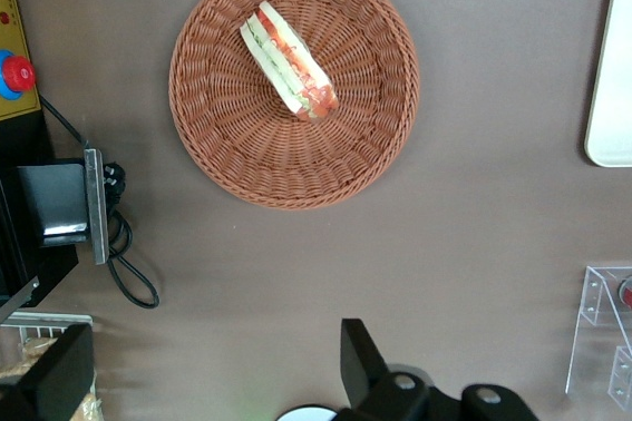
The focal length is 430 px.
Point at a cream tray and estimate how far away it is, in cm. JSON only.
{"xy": [612, 109], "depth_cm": 54.6}
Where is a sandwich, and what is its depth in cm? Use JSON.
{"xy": [288, 62], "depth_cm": 45.2}
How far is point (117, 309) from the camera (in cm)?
66.6
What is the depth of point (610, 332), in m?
0.635
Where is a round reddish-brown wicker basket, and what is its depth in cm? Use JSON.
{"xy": [220, 133], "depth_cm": 56.3}
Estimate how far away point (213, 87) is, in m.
0.552
